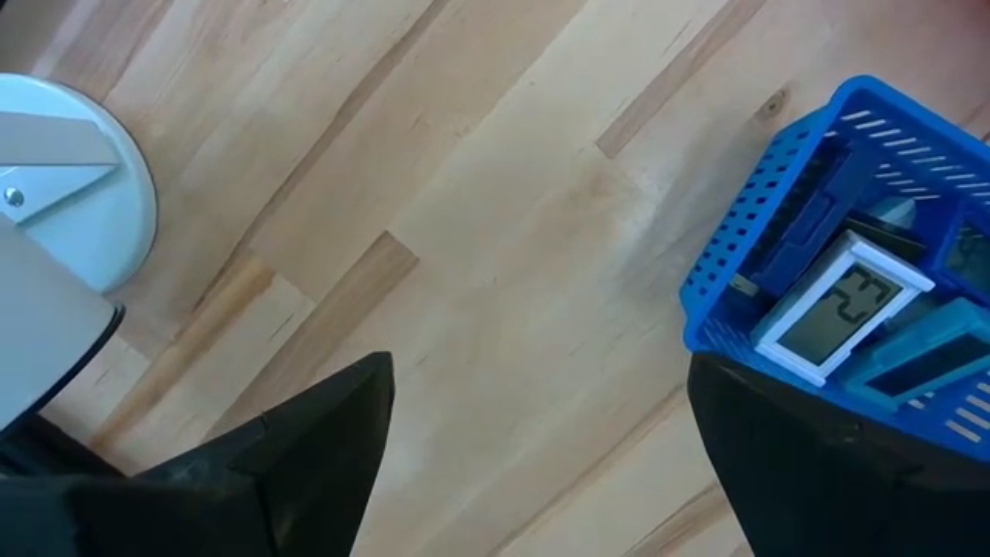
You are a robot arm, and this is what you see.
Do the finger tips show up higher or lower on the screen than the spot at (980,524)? Higher.
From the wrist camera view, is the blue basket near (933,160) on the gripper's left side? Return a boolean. False
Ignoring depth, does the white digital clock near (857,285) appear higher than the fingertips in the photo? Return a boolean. True.
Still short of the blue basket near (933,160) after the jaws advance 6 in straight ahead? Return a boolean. False
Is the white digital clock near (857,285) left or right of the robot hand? Right.
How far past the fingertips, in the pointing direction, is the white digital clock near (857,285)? 9.6 cm.
